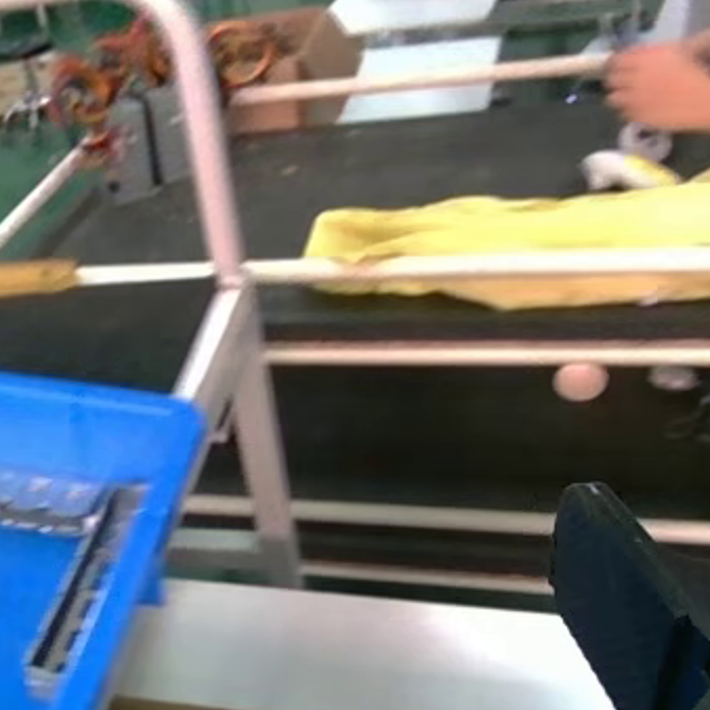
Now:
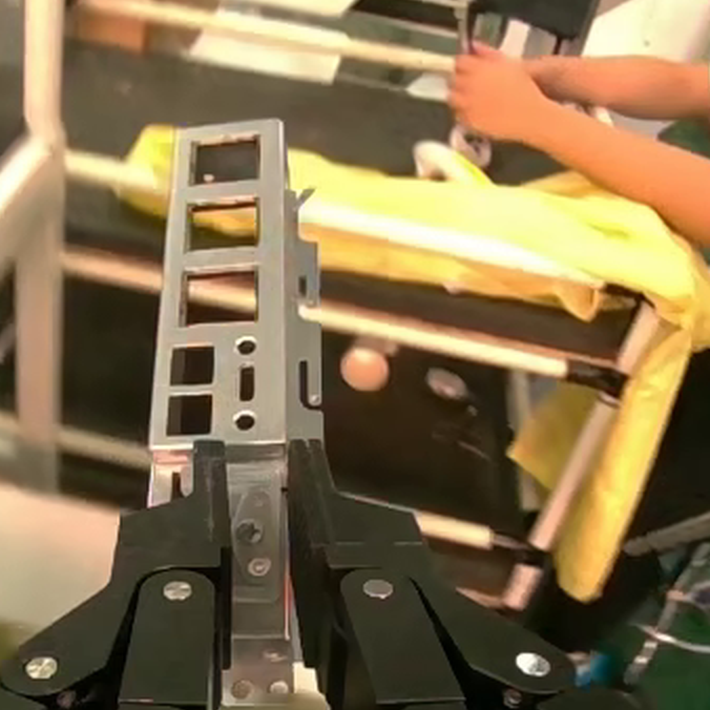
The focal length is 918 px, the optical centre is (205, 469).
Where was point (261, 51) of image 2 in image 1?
[412, 96]
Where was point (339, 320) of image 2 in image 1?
[541, 355]
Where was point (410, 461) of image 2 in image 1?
[644, 464]
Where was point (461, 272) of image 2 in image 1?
[656, 285]
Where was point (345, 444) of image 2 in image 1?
[575, 462]
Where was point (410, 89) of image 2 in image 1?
[571, 90]
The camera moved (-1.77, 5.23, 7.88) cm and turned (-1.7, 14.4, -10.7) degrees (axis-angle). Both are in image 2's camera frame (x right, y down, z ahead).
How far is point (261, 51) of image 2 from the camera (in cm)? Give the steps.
In image 1: (412, 96)
Lens distortion: small
Without the rotation = (412, 96) rotated by (1.7, -14.4, 10.7) degrees = (246, 100)
Shift in y = 100 - 51 = 49 px
Pixels from centre = 100 - 469 = -369 px
Depth = (focal length * move down - pixels from centre * move ahead) / shift = (918 * 5.23 - (-369) * 7.88) / 49 = (4801.14 - (-2907.72)) / 49 = 7708.86 / 49 = 157.3 cm
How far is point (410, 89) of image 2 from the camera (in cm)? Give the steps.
In image 1: (571, 90)
Lens distortion: small
Without the rotation = (571, 90) rotated by (1.7, -14.4, 10.7) degrees = (388, 136)
Shift in y = 136 - 89 = 47 px
Pixels from centre = 136 - 469 = -333 px
Depth = (focal length * move down - pixels from centre * move ahead) / shift = (918 * 5.23 - (-333) * 7.88) / 47 = (4801.14 - (-2624.04)) / 47 = 7425.18 / 47 = 158.0 cm
